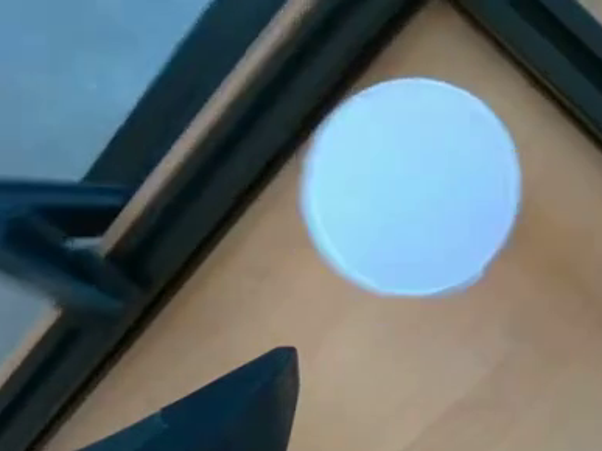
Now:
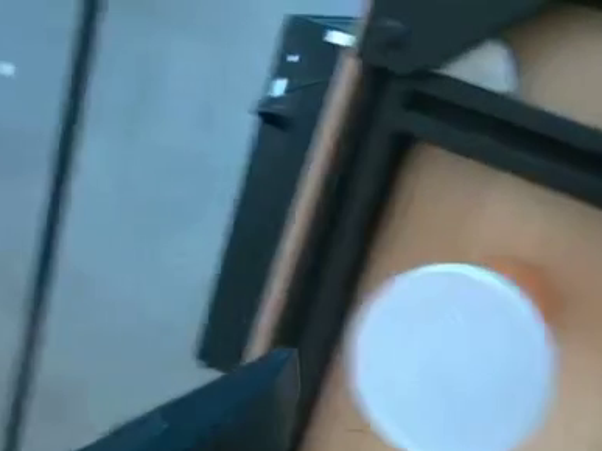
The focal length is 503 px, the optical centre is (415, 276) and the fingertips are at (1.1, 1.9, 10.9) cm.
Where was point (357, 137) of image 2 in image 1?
out of view
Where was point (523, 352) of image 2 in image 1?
[496, 179]
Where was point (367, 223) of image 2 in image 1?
[347, 69]
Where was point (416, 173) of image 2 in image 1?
[417, 33]
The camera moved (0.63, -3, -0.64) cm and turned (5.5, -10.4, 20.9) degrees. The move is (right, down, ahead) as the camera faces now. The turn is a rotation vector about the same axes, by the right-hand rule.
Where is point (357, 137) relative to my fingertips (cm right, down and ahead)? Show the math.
In image 1: out of view, so can't triangulate
Depth ≈ 16.2 cm
Right of the camera = (x - centre x) · depth / focal length = (357 - 415) · 16.2 / 503 = -1.9 cm
Down from the camera = (y - centre y) · depth / focal length = (137 - 276) · 16.2 / 503 = -4.5 cm
Offset = (right, down, depth) - fingertips = (-1.9, -4.5, 16.2) - (1.1, 1.9, 10.9) = (-3.0, -6.4, 5.3) cm
If I closed now, would that point be between the fingertips? no
